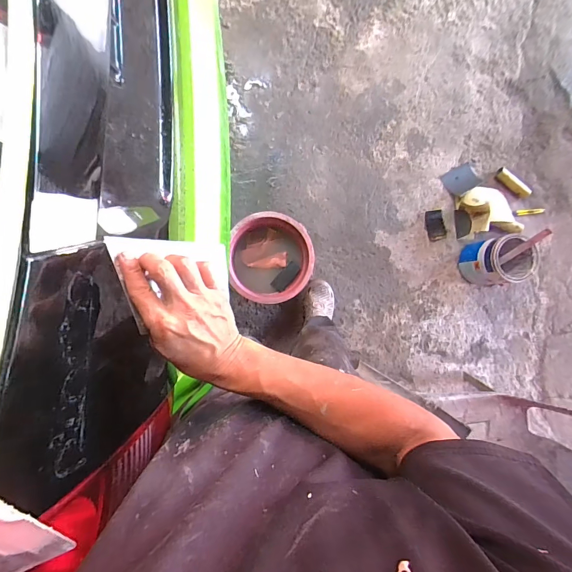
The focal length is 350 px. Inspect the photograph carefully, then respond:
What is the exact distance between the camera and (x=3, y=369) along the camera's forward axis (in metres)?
0.242

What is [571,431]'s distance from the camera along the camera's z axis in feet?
4.722

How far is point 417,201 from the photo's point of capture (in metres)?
1.409

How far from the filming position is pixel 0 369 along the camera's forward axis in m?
0.239

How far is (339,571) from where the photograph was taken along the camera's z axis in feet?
0.617

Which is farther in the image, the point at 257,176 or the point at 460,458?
the point at 257,176

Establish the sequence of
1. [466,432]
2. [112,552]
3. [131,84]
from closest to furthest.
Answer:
1. [112,552]
2. [131,84]
3. [466,432]

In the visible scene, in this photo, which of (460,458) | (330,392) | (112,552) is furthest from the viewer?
(330,392)

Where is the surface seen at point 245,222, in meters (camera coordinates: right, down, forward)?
(-0.127, -0.198, 1.103)

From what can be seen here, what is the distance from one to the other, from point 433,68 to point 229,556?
5.697 feet

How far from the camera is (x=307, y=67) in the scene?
137.2cm

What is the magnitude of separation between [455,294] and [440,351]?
23.4 centimetres

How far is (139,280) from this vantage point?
334 millimetres

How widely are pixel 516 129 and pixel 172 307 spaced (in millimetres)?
1740

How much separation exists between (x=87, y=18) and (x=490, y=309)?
153.6 cm

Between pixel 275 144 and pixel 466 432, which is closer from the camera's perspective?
pixel 466 432

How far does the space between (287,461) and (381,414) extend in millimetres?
99

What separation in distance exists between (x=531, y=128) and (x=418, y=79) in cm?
59.4

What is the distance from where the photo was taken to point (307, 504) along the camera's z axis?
23.3cm

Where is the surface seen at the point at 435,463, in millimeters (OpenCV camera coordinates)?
(120, 142, 282)

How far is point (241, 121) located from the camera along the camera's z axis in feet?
4.333

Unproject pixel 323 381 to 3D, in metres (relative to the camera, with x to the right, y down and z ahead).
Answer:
(0.038, 0.097, 0.359)

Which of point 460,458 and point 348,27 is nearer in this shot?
point 460,458
